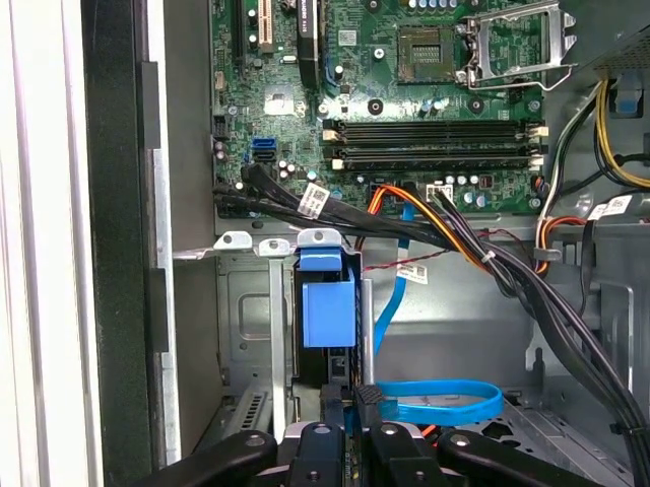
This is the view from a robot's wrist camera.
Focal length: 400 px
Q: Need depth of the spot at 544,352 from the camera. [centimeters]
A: Roughly 26.4 centimetres
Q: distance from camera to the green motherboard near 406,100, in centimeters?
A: Roughly 29.8 centimetres
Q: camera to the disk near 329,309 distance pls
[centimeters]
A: Roughly 16.2 centimetres
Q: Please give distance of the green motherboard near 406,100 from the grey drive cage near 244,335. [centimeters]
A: Roughly 21.8 centimetres
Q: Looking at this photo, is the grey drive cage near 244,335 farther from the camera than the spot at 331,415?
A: Yep
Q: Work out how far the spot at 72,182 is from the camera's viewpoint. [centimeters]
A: Roughly 32.0 centimetres
